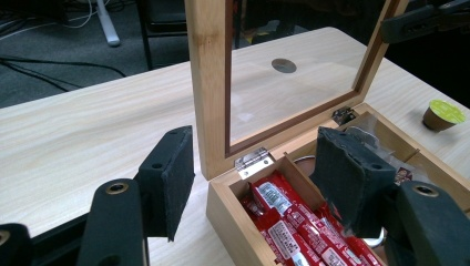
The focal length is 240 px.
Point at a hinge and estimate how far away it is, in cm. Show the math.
Pixel: (256, 160)
Edges: (249, 153), (258, 171)
Span in the image = sqrt((258 - 249)^2 + (171 - 153)^2) = 20 px
Physical span ≈ 1.8 cm
Distance = focal length * physical span / span in the image = 240 * 1.8 / 20 = 21.6 cm
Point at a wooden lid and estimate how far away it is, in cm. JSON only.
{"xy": [276, 84], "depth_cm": 21.4}
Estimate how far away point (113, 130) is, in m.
0.318
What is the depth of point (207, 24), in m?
0.129
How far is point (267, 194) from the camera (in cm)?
22.2
